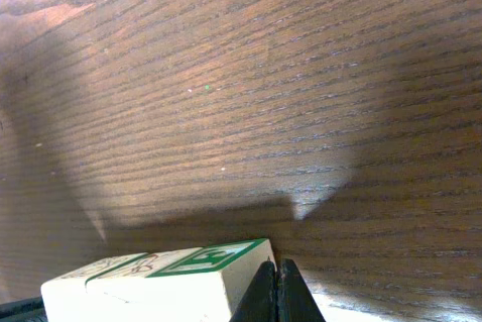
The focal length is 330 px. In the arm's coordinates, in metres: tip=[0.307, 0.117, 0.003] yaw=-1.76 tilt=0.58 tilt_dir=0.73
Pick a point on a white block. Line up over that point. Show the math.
White block: at (144, 301)
Going straight down, the gripper lands at: (289, 271)
Offset right in the picture ≈ -0.035 m
Offset up in the picture ≈ -0.006 m
Picture right, in the arm's axes = (cos(yaw), sin(yaw)) = (cos(-1.76), sin(-1.76)) = (-0.188, -0.982)
Picture up, in the arm's axes = (-sin(yaw), cos(yaw)) = (0.982, -0.188)
Move = offset right × picture right + offset up × picture up = -0.035 × (-0.188, -0.982) + (-0.006) × (0.982, -0.188) = (0.001, 0.035) m
New position = tip + move = (0.307, 0.117) + (0.001, 0.035) = (0.308, 0.152) m
Distance to move = √(0.001² + 0.035²) = 0.035 m
Already lined up (within 0.02 m)? 0.035 ≥ 0.02, so no
